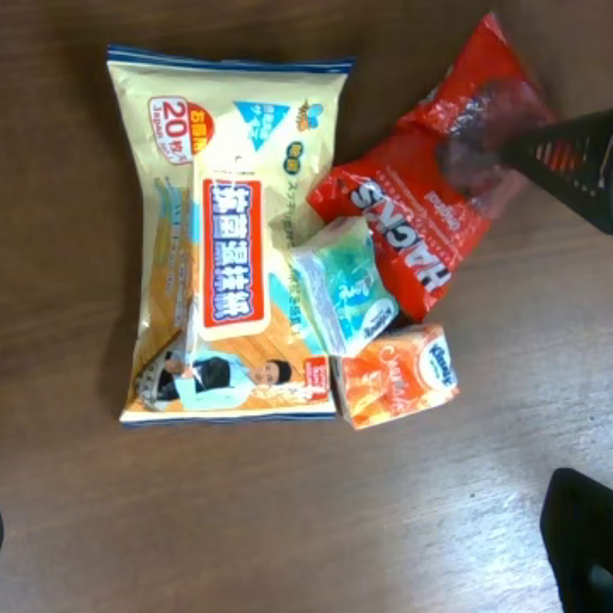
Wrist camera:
If the box drawn around the yellow packet at x=227, y=120 is expanded until it covers the orange-and-white packet at x=397, y=382 too, which vertical edge of the box stays where it was, the right or left one?
left

A point further along the ray from the yellow packet at x=227, y=120 past the green packet at x=351, y=303 lies on which side of the green packet at x=351, y=303, right or left?
right

If this photo were flipped upside down, would the orange-and-white packet at x=397, y=382 appear above the yellow packet at x=227, y=120?
yes

